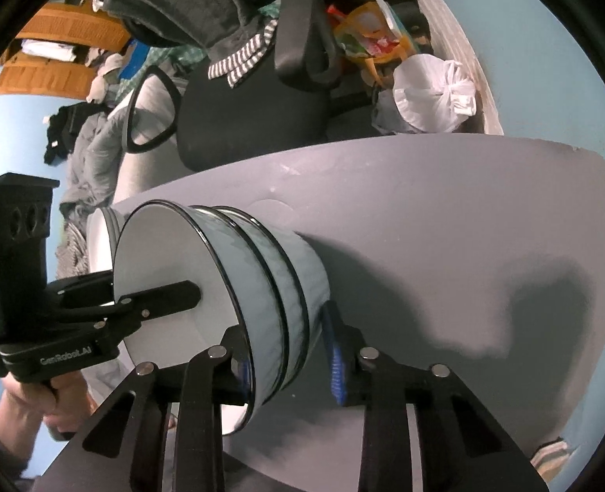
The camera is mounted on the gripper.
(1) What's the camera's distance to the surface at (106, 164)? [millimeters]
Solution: around 774 mm
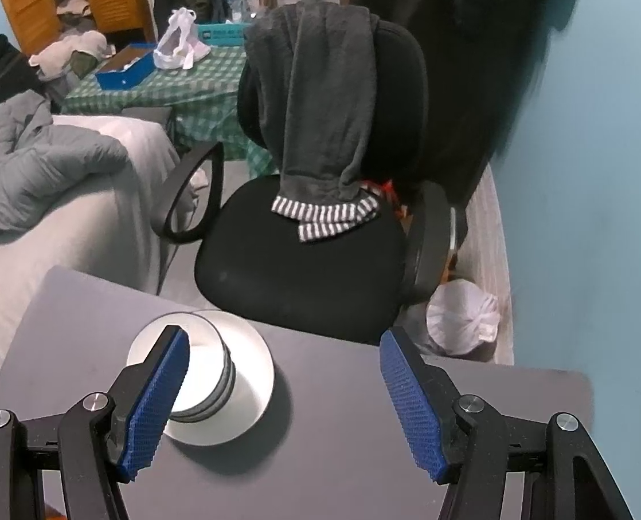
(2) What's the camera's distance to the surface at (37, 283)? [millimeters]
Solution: around 728 mm
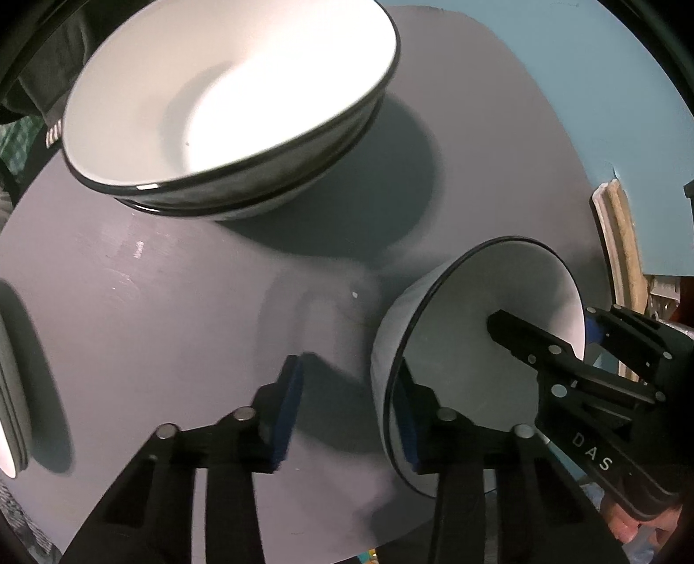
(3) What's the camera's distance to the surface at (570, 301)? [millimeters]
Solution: around 92 mm
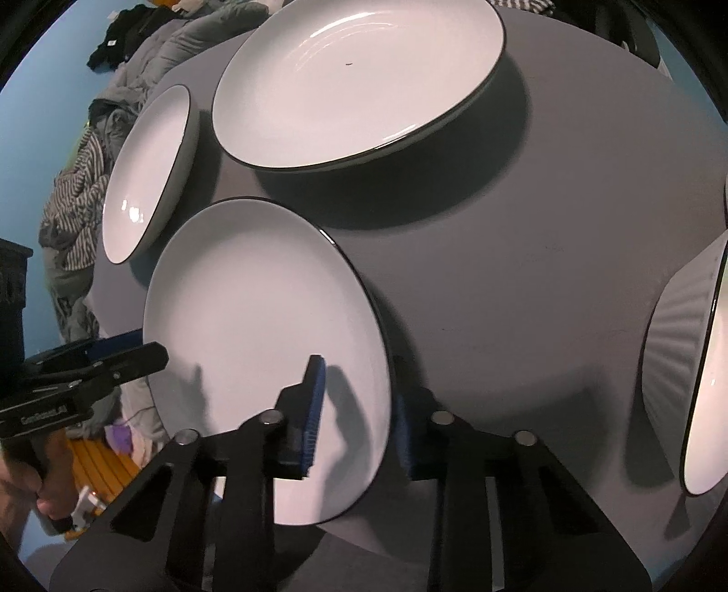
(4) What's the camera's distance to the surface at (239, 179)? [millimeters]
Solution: around 165 mm
